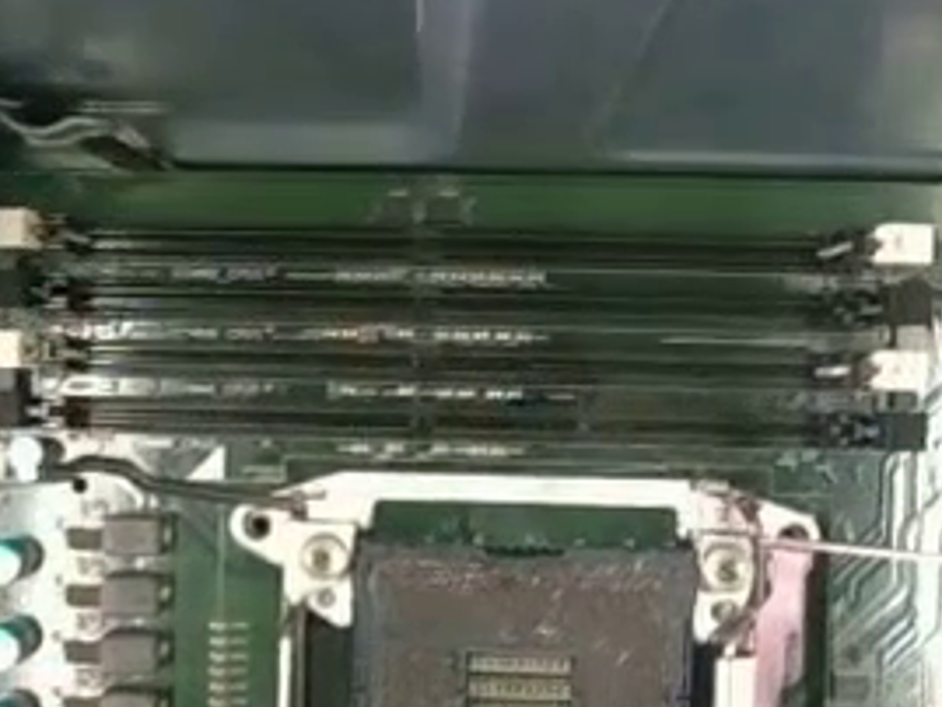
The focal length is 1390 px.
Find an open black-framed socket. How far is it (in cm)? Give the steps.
Location: (502, 673)
Opposite edges: (284, 642), (814, 690)
Size in pixels = √((814 − 284)² + (690 − 642)²) = 532 px
Physical size ≈ 9.3 cm
Distance from the camera = focal length × physical size ÷ size in pixels = 1390 × 9.3 ÷ 532 = 24.3 cm
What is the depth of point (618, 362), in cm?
24.3
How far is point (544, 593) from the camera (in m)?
0.243
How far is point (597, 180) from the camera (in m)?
0.244
